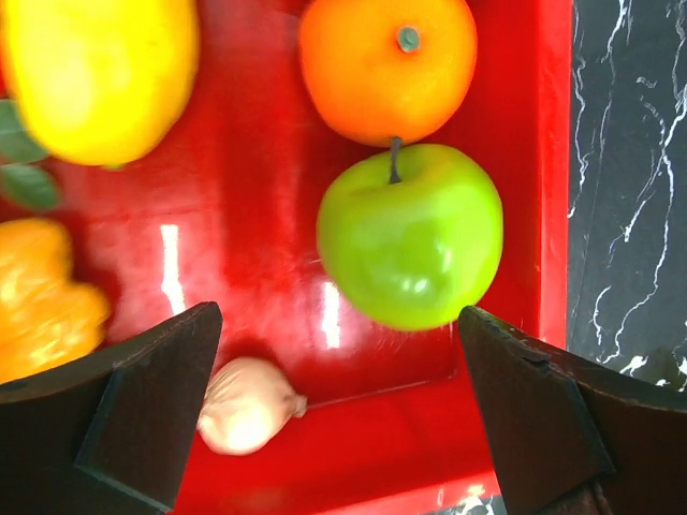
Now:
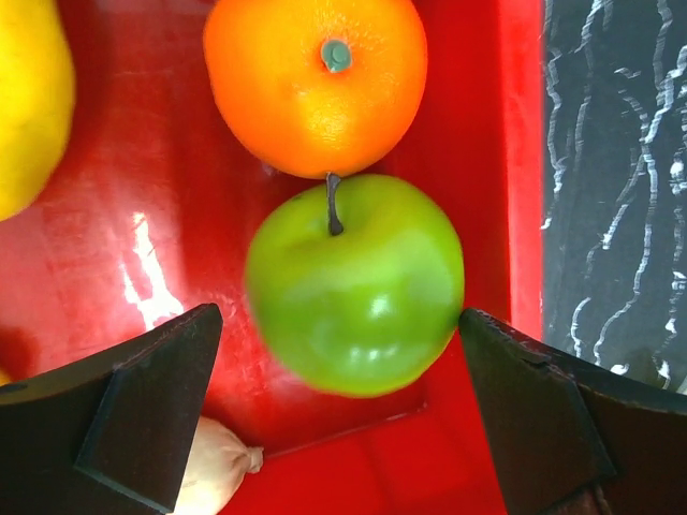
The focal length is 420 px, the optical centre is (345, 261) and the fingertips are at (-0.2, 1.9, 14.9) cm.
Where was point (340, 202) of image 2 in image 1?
[400, 160]
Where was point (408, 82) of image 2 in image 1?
[462, 64]
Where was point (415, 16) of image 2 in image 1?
[470, 14]
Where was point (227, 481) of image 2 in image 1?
[278, 411]
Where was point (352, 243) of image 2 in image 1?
[410, 187]
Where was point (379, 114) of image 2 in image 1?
[437, 89]
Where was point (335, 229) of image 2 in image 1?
[395, 179]
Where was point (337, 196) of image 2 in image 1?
[399, 154]
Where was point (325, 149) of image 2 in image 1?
[392, 117]
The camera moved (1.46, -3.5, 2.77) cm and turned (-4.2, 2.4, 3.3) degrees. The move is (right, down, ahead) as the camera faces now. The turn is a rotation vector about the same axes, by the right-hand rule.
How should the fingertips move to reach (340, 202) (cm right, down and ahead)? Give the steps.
In image 1: (400, 160)
Lens distortion: small
With the camera's turn undone = (400, 160) rotated by (4.2, -2.4, -3.3) degrees = (376, 125)
Parallax in y = 125 − 202 = -77 px
Pixels from centre = 125 − 261 = -136 px
Depth = (focal length × move down − pixels from centre × move ahead) ÷ parallax = (420 × (-3.5) − (-136) × 2.77) ÷ (-77) = (-1470 − (-376.72)) ÷ (-77) = -1093.28 ÷ (-77) = 14.2 cm
Right of the camera = (x − centre x) × depth ÷ focal length = (340 − 345) × 14.2 ÷ 420 = -0.2 cm
Down from the camera = (y − centre y) × depth ÷ focal length = (202 − 261) × 14.2 ÷ 420 = -2.0 cm
From the fingertips = (right, down, depth) − fingertips = (-0.2, -2.0, 14.2) − (-0.2, 1.9, 14.9) = (0.0, -3.9, -0.7) cm
Between the fingers? no
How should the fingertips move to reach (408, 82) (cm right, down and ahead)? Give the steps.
In image 1: (462, 64)
Lens distortion: small
With the camera's turn undone = (462, 64) rotated by (4.2, -2.4, -3.3) degrees = (435, 21)
Parallax in y = 21 − 82 = -61 px
Pixels from centre = 21 − 261 = -240 px
Depth = (focal length × move down − pixels from centre × move ahead) ÷ parallax = (420 × (-3.5) − (-240) × 2.77) ÷ (-61) = (-1470 − (-664.8)) ÷ (-61) = -805.2 ÷ (-61) = 13.2 cm
Right of the camera = (x − centre x) × depth ÷ focal length = (408 − 345) × 13.2 ÷ 420 = 2.0 cm
Down from the camera = (y − centre y) × depth ÷ focal length = (82 − 261) × 13.2 ÷ 420 = -5.6 cm
From the fingertips = (right, down, depth) − fingertips = (2.0, -5.6, 13.2) − (-0.2, 1.9, 14.9) = (2.2, -7.5, -1.7) cm
Between the fingers? no
